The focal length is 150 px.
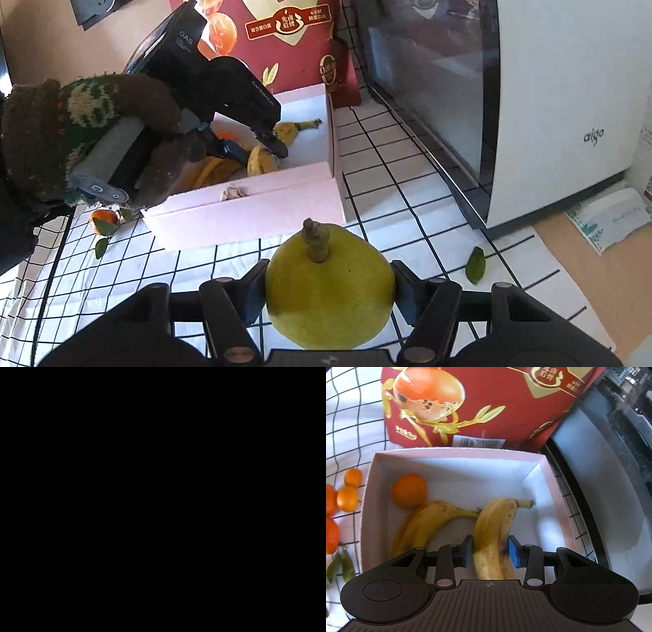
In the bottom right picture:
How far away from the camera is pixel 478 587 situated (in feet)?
0.190

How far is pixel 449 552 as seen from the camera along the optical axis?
0.088 m

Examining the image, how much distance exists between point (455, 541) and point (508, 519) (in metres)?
0.067

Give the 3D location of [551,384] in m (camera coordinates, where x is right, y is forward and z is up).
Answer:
(0.065, 0.114, 0.122)

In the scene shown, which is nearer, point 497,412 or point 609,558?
point 497,412

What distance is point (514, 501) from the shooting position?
0.162 meters

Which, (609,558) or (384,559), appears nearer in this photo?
(384,559)

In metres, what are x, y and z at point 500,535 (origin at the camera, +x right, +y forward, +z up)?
(0.009, 0.132, -0.029)

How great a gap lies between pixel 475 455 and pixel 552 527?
120 millimetres

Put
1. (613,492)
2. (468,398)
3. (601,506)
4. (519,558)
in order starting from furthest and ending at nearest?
1. (601,506)
2. (613,492)
3. (468,398)
4. (519,558)

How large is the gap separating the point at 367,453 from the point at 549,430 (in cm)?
28.1

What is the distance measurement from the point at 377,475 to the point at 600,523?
0.293 m

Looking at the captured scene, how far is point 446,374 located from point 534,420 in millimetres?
113

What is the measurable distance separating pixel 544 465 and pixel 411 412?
0.553 feet

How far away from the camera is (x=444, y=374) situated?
9.8cm

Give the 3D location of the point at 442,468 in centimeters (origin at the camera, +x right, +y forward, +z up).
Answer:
(-4.9, 15.6, 3.5)

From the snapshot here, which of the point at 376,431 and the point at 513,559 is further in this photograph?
the point at 376,431

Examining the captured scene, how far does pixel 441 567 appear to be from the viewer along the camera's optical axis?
2.83 inches

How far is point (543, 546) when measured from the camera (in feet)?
0.604

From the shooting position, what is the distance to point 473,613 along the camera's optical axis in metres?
0.044

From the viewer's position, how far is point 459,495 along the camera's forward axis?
18.3 cm

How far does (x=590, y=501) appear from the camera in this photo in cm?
20.1

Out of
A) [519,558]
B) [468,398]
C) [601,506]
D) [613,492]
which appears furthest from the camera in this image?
[601,506]
